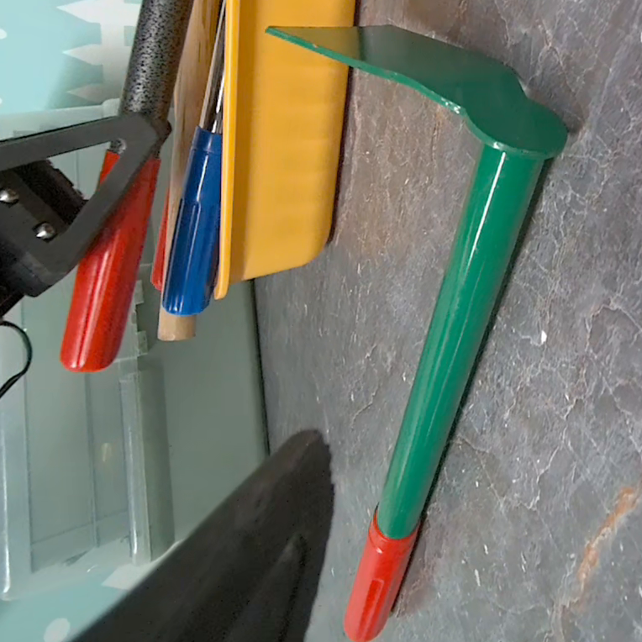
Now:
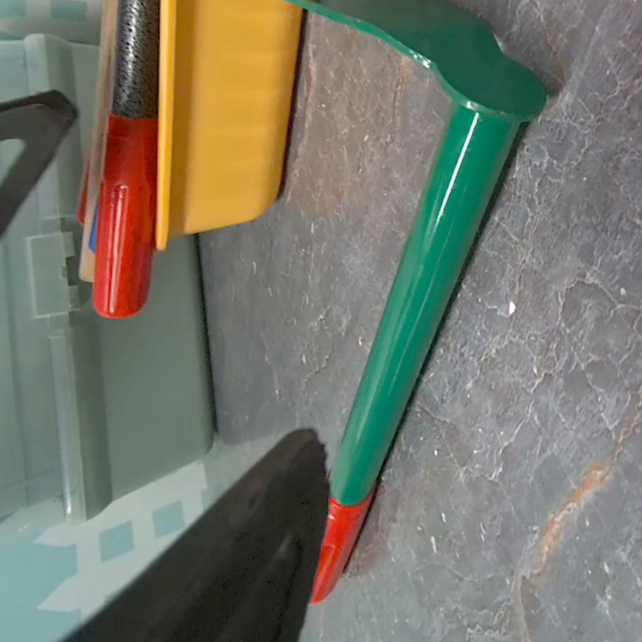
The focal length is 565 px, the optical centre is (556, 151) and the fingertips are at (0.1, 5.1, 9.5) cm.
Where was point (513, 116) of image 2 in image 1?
[536, 153]
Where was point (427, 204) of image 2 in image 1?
[461, 240]
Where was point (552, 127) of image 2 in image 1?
[574, 163]
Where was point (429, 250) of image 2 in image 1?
[465, 283]
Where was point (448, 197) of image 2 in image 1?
[480, 232]
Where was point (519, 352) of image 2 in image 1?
[552, 380]
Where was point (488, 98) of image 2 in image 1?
[514, 138]
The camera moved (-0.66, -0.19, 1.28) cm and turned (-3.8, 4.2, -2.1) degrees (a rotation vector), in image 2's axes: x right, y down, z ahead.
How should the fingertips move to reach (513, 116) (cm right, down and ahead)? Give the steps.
Same point in image 1: (536, 153)
Lens distortion: small
Without the rotation = (536, 153) rotated by (3.8, -4.2, 2.1) degrees = (495, 114)
Parallax in x = 495 - 513 = -18 px
Pixels from centre = 495 - 556 = -61 px
Depth = (focal length * move right - pixels from centre * move ahead) / parallax = (565 * (-0.66) - (-61) * 1.28) / (-18) = (-372.9 - (-78.08)) / (-18) = -294.82 / (-18) = 16.4 cm
Right of the camera = (x - centre x) * depth / focal length = (513 - 556) * 16.4 / 565 = -1.2 cm
Down from the camera = (y - centre y) * depth / focal length = (116 - 151) * 16.4 / 565 = -1.0 cm
Offset = (right, down, depth) - fingertips = (-1.2, -1.0, 16.4) - (0.1, 5.1, 9.5) = (-1.3, -6.1, 6.9) cm
Would the fingertips close on that exact spot? no
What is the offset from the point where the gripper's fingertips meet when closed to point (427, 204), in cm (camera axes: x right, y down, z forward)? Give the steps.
Same point in image 1: (461, 240)
Lens distortion: small, but non-square pixels can throw off triangulation
Estimated depth: about 19.4 cm
Right of the camera = (x - centre x) * depth / focal length = (427 - 556) * 19.4 / 565 = -4.4 cm
Down from the camera = (y - centre y) * depth / focal length = (204 - 151) * 19.4 / 565 = 1.8 cm
Offset = (right, down, depth) - fingertips = (-4.4, 1.8, 19.4) - (0.1, 5.1, 9.5) = (-4.5, -3.3, 9.9) cm
Would the fingertips close on that exact spot? no
